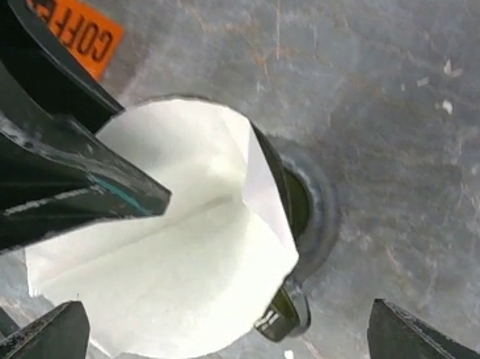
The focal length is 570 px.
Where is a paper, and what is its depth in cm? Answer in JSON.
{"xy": [176, 275], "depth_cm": 22.7}
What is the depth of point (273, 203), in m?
0.218
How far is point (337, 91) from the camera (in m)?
0.396
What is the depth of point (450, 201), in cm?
37.7
